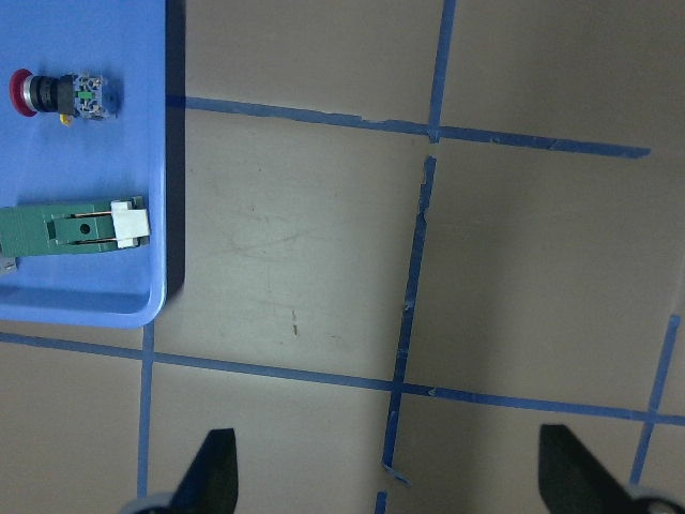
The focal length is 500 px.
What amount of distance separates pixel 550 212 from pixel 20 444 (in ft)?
1.846

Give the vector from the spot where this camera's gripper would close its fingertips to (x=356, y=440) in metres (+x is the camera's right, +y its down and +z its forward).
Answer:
(-0.001, 0.120, 0.324)

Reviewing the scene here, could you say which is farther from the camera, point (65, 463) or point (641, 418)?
point (65, 463)

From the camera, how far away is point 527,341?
45.8 cm

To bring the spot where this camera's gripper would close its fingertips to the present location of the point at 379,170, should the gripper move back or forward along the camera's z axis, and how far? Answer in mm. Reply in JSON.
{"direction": "forward", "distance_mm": 275}

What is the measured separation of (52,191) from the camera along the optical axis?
1.477 ft

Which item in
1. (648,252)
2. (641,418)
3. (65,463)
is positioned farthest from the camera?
(65,463)

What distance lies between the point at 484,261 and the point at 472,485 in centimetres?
22.5

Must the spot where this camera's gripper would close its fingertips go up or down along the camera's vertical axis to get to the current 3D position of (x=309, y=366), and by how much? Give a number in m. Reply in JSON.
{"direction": "down", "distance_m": 0.045}

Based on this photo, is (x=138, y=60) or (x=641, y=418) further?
(x=641, y=418)

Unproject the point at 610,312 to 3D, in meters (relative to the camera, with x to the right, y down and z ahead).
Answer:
(0.240, 0.048, 0.450)

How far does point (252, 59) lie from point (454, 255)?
0.245m

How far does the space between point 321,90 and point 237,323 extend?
0.225 m

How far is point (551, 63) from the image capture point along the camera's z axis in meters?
0.413

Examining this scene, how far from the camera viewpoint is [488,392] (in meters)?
0.469

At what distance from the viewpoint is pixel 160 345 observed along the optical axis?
1.558 ft

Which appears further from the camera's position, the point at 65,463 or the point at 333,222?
the point at 65,463

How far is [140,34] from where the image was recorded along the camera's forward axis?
42.2cm

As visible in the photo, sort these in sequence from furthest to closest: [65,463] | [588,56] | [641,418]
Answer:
[65,463] > [641,418] > [588,56]

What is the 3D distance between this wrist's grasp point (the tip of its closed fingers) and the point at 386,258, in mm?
296

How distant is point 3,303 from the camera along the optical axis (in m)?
0.447

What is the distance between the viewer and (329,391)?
47.6 cm

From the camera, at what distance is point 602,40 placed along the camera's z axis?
1.337ft

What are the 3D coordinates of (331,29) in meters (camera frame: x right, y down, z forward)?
(-0.012, -0.192, 0.416)

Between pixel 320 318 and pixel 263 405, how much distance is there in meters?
0.105

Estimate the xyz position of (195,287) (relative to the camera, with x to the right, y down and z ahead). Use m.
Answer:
(-0.140, 0.027, 0.463)

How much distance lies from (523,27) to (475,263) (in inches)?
7.93
